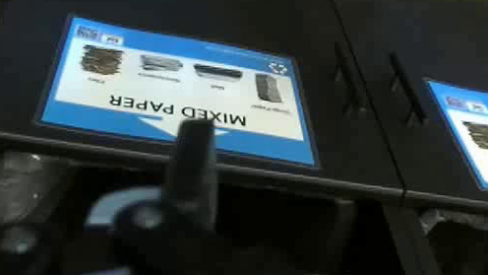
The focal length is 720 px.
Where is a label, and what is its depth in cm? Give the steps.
Pixel: (142, 82)
Endpoints: (57, 69), (304, 113)
Size in the image = √((304 - 57)² + (113 - 69)²) = 251 px
Real size ≈ 27.9 cm
Depth = focal length × real size / size in the image = 720 × 27.9 / 251 = 80.0 cm
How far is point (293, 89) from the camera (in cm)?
87.1
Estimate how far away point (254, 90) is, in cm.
84.8
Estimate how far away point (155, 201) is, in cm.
11.8
